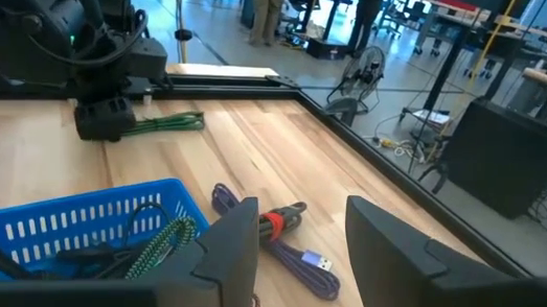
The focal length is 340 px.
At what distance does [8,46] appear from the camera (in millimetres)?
252

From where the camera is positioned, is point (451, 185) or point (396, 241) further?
point (451, 185)

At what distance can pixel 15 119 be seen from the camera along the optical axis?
433 mm

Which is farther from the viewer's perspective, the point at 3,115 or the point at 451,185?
the point at 451,185

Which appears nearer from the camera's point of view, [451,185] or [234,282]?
[234,282]

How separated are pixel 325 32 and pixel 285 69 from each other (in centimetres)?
131.6

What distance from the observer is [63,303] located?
35 millimetres

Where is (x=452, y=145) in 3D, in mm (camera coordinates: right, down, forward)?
(1248, -55, 2351)

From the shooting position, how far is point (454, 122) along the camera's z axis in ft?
8.58

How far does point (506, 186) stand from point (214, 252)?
2.57 meters

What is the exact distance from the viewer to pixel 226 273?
60 millimetres

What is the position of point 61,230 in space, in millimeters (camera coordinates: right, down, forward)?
(-171, 62, 272)

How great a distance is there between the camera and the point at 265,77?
29.00 inches

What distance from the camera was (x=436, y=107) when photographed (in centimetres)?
344.5

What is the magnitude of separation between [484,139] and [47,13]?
2.48 metres

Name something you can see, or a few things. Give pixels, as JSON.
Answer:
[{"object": "red band", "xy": [275, 223]}]

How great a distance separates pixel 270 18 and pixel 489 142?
2.89 m

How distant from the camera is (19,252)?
25.8 cm
